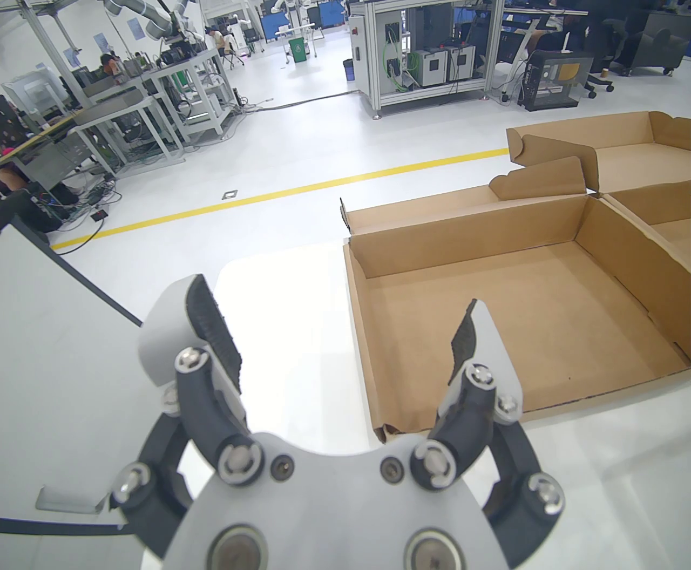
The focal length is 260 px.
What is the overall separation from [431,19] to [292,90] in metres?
2.060

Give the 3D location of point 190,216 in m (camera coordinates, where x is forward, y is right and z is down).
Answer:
(1.957, -1.120, -0.559)

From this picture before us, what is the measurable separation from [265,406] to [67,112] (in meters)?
3.825

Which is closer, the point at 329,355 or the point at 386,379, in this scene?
the point at 386,379

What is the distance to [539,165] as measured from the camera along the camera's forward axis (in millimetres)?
384

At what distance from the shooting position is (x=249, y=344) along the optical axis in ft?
1.074

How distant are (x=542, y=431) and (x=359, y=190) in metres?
1.762

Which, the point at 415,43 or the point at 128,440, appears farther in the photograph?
the point at 415,43

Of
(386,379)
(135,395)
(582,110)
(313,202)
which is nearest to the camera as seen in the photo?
(386,379)

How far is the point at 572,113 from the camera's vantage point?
6.740 ft

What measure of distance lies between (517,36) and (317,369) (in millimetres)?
3284

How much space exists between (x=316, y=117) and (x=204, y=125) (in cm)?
123.8

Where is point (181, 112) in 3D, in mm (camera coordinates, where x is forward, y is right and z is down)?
(2705, -1687, -1934)

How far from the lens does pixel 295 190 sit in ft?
6.283

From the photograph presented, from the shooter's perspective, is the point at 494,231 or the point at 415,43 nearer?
the point at 494,231

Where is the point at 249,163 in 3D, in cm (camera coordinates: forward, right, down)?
(236.2, -80.2, -115.7)

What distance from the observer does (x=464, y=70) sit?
230.5 cm

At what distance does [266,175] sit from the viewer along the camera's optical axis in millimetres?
2147

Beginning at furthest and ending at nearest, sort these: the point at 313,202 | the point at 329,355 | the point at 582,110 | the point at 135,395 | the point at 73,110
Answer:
the point at 73,110, the point at 582,110, the point at 313,202, the point at 135,395, the point at 329,355

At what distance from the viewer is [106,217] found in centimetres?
221.3

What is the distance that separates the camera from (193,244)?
67.44 inches

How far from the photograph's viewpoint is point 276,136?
2.665 metres

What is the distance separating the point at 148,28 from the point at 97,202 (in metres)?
1.683
